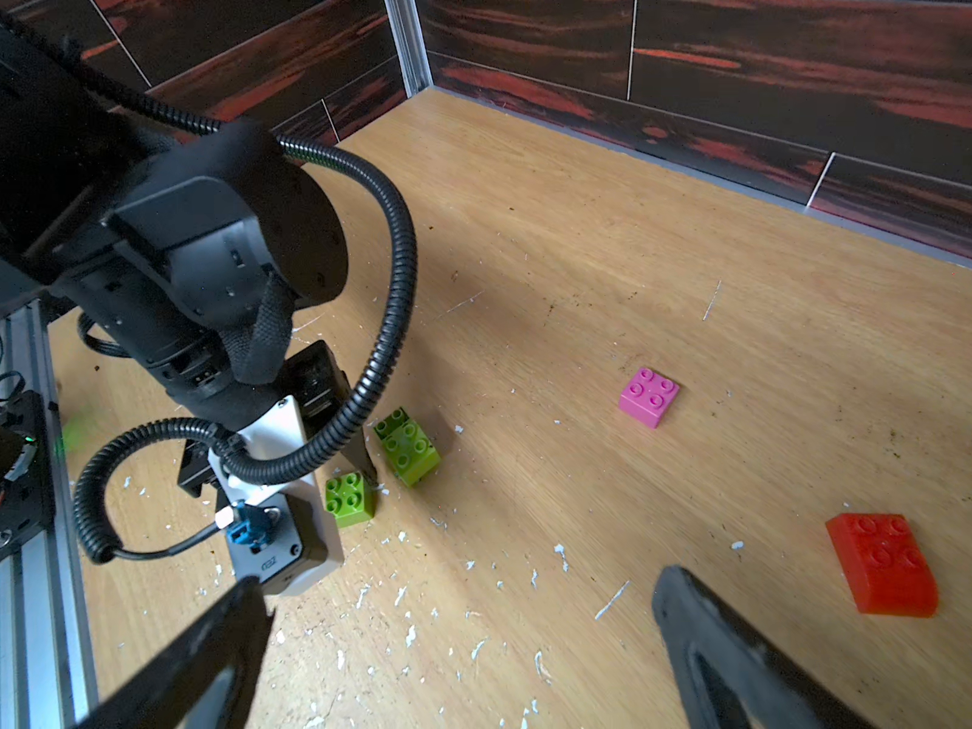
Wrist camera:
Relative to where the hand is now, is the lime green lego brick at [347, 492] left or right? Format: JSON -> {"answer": "left"}
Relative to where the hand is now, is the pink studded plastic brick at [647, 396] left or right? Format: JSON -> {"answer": "right"}
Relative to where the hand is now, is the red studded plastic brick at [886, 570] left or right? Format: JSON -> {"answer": "right"}
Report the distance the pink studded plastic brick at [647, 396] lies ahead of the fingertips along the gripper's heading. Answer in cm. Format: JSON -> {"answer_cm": 20.5}
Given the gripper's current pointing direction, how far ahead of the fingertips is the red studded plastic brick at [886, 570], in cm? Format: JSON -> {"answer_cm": 9.2}
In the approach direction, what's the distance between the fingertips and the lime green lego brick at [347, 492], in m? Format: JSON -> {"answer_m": 0.180}
